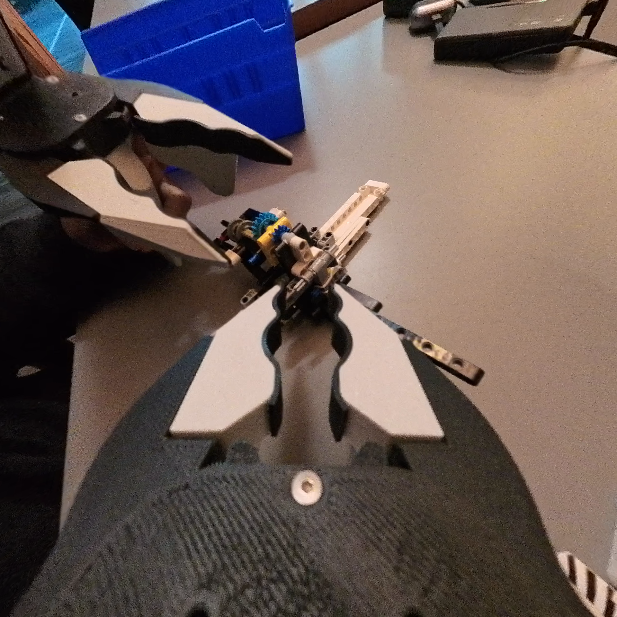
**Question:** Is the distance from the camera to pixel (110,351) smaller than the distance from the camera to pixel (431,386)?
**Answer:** no

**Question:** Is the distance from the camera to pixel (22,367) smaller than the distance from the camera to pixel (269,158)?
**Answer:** no

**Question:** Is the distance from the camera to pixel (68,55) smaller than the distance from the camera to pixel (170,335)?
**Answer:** no

